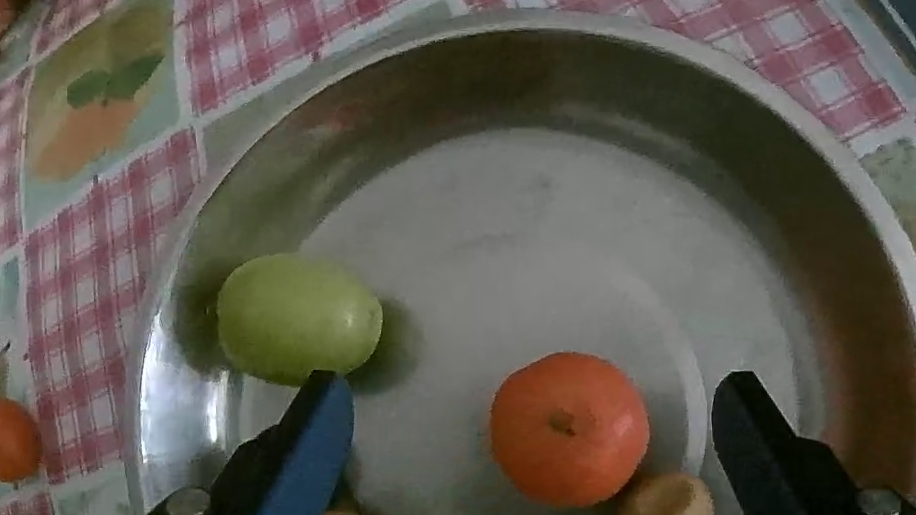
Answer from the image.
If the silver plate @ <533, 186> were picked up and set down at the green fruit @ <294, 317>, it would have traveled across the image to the left.
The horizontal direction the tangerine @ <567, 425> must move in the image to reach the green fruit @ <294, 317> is left.
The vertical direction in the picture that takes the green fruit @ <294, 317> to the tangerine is down.
